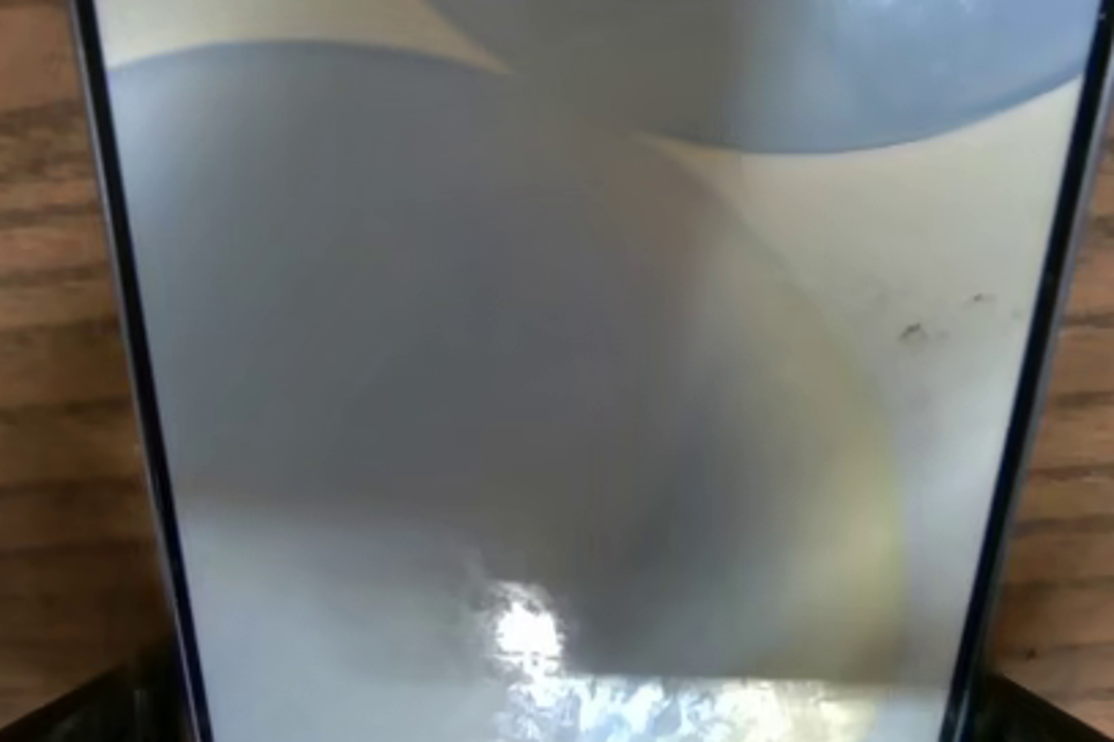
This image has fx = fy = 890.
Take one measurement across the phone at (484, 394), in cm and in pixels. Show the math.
Actual span: about 7.6 cm
Endpoints: (138, 394), (1038, 394)
Apparent span = 1038 - 138 = 900 px
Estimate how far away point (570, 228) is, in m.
0.07
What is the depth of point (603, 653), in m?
0.08
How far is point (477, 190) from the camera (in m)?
0.07
